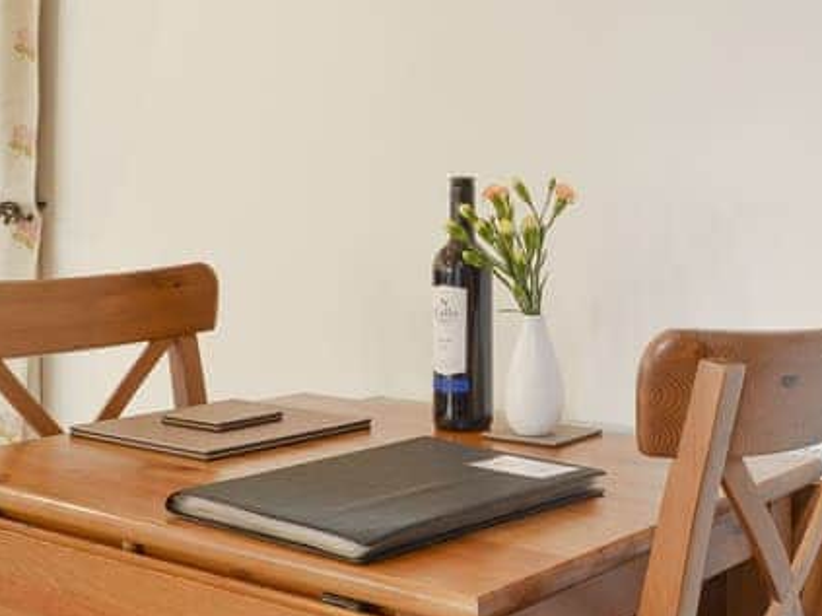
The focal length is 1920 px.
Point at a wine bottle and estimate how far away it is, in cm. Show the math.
Location: (461, 331)
Opposite edges: (457, 177), (463, 430)
Span in pixels = √((463 − 457)² + (430 − 177)²) = 253 px
Physical span ≈ 29.8 cm
Distance from the camera = focal length × physical span / span in pixels = 1920 × 29.8 / 253 = 226.2 cm
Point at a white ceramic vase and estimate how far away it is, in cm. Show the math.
Location: (533, 381)
Opposite edges: (533, 315), (533, 436)
Span in pixels = 436 − 315 = 121 px
Physical span ≈ 14.0 cm
Distance from the camera = focal length × physical span / span in pixels = 1920 × 14.0 / 121 = 222.1 cm
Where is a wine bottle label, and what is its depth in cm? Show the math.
Location: (449, 329)
Opposite edges: (447, 286), (449, 374)
Span in pixels = √((449 − 447)² + (374 − 286)²) = 88 px
Physical span ≈ 10.3 cm
Distance from the camera = focal length × physical span / span in pixels = 1920 × 10.3 / 88 = 224.7 cm
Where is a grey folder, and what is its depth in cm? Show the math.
Location: (387, 496)
Opposite edges: (173, 512), (601, 473)
Span in pixels = √((601 − 173)² + (512 − 473)²) = 430 px
Physical span ≈ 41.6 cm
Distance from the camera = focal length × physical span / span in pixels = 1920 × 41.6 / 430 = 185.7 cm
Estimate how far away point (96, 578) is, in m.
1.89
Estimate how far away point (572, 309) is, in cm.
248.4
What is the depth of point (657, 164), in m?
2.38
